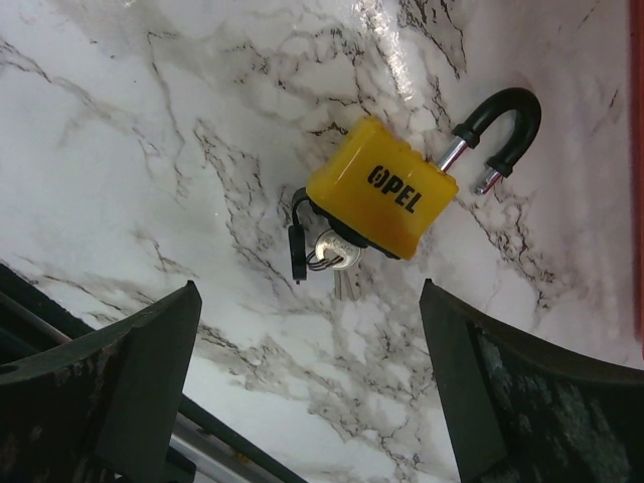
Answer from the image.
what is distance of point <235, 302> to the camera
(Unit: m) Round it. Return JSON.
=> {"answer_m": 0.20}
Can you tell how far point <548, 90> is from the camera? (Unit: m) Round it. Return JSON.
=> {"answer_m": 0.15}
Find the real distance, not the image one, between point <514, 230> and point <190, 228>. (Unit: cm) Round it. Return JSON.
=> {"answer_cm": 15}
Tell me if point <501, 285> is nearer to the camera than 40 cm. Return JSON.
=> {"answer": true}
